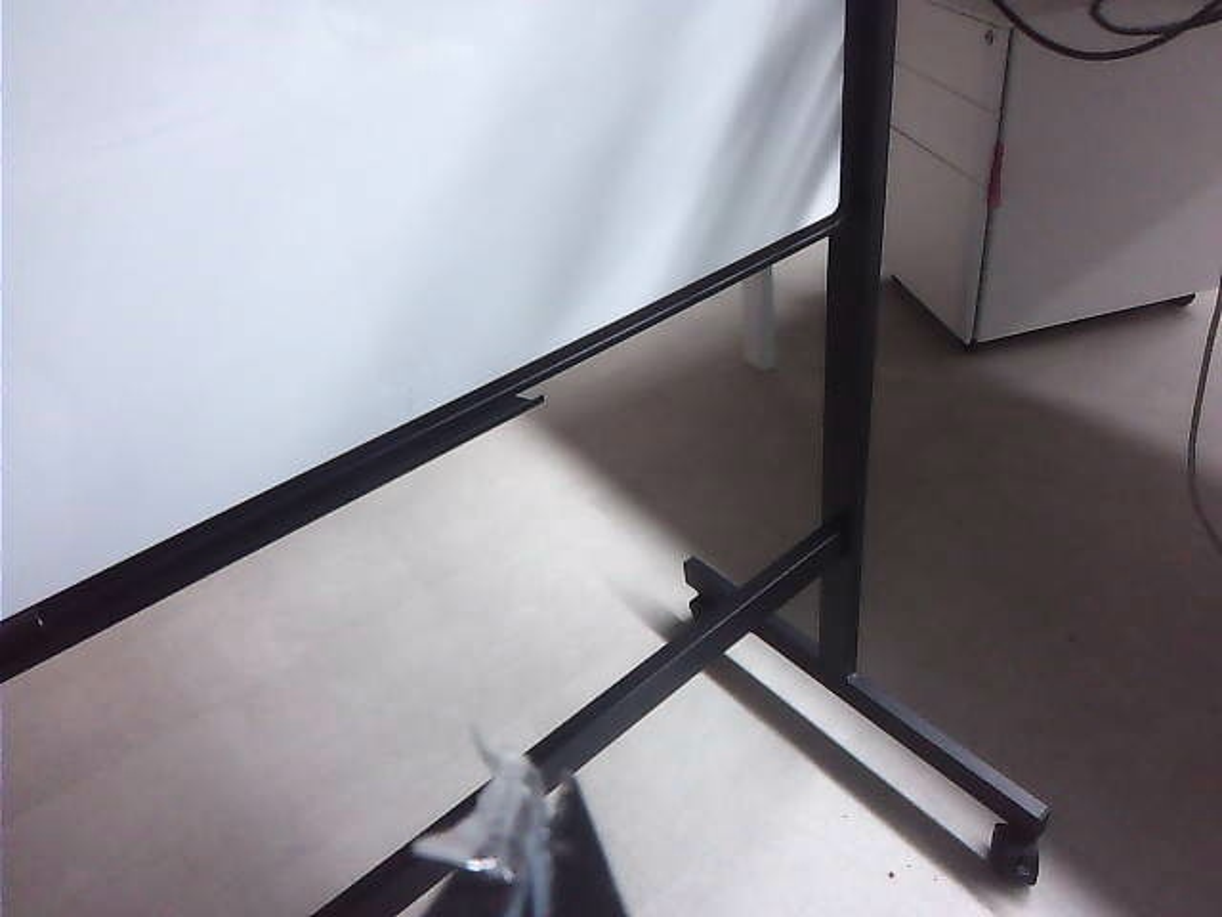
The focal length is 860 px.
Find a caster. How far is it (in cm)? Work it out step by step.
Pixel: (1012, 851)
Endpoints: (990, 854), (1037, 854)
Apparent size = 1037 - 990 = 47 px
True size: about 4.7 cm
Distance from the camera = focal length * true size / apparent size = 860 * 4.7 / 47 = 86.0 cm
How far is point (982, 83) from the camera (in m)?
1.494
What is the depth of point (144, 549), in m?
0.444
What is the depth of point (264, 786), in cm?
116.4
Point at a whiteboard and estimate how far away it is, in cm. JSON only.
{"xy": [298, 220], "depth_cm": 42.3}
